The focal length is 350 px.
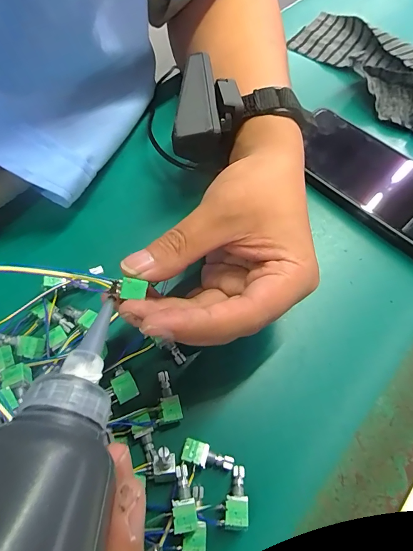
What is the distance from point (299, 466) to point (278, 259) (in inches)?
4.75

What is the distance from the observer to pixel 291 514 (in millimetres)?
190

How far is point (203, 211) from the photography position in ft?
0.602

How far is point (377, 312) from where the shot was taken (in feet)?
0.814

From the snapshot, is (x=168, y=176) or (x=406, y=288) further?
(x=168, y=176)

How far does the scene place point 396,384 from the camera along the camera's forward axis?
0.740ft

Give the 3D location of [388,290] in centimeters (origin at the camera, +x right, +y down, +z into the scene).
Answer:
(13.1, 1.1, 25.4)

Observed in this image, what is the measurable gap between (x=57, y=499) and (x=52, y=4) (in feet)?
0.737

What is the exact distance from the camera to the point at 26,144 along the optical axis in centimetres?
22.1

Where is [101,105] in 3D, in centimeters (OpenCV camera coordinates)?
(-8.0, -12.9, 26.8)

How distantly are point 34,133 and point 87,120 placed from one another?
0.155 feet

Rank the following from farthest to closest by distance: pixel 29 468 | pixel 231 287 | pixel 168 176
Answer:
1. pixel 168 176
2. pixel 231 287
3. pixel 29 468

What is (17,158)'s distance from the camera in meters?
0.218

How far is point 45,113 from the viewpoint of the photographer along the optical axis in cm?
23.2

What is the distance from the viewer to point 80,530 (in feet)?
0.322

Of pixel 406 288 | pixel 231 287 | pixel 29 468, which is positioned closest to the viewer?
pixel 29 468

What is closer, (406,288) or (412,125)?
(406,288)

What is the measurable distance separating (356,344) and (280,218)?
0.356 feet

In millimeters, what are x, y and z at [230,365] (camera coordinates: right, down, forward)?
(16, 58, 228)

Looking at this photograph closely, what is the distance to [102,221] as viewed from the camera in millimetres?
273

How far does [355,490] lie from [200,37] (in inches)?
13.50

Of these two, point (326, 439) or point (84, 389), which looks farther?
point (326, 439)
